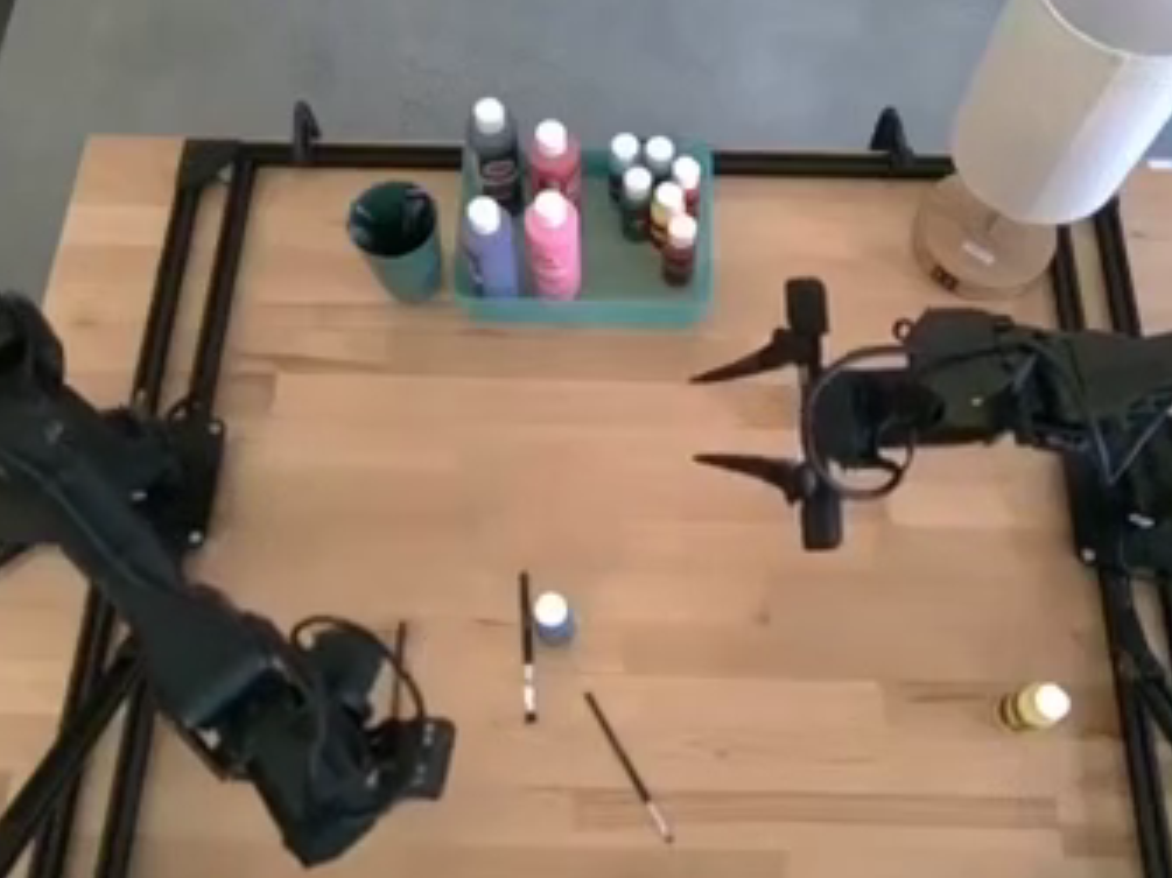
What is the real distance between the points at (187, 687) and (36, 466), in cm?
15.8
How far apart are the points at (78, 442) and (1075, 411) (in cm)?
71.1
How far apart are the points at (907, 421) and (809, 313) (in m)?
0.098
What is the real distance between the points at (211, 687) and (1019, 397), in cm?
53.4
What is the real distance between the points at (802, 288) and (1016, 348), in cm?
15.1
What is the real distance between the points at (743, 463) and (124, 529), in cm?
40.1
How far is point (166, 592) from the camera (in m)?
0.672
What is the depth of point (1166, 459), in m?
0.895
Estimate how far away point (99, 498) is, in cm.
65.5
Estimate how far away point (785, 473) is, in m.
0.761
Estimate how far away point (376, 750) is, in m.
0.811
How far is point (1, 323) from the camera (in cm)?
68.1
